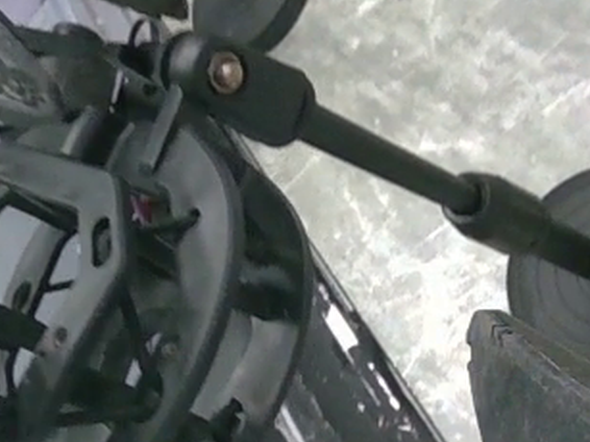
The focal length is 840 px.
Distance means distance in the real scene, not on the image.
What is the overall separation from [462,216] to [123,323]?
0.160 meters

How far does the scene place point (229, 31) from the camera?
0.603m

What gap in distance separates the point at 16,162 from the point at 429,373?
1.008 ft

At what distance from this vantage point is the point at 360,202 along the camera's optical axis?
507mm

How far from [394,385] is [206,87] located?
0.307m

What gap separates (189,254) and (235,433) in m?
0.036

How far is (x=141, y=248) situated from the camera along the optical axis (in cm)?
15.8

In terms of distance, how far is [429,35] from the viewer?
0.504m

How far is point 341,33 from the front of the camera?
55.3 cm

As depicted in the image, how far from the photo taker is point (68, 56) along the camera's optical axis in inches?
7.85

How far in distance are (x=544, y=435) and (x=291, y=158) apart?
450mm

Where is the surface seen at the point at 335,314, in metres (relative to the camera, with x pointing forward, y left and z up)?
(0.499, -0.023, -0.055)

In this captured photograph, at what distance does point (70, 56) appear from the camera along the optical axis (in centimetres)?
19.9

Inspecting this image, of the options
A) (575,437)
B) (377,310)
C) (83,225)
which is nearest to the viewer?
(575,437)

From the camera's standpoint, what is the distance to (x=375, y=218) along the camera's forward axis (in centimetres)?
49.7

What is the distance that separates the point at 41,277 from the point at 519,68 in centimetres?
34.5

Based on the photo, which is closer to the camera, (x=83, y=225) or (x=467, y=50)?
(x=83, y=225)

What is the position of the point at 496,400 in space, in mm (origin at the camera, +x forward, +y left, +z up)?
(132, -31, -28)

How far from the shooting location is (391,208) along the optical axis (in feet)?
1.611

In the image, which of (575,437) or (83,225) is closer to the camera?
(575,437)

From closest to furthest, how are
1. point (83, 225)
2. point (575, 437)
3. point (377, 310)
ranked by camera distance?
point (575, 437), point (83, 225), point (377, 310)

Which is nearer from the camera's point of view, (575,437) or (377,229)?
(575,437)

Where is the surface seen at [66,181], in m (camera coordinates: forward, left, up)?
(0.172, 0.048, 0.008)
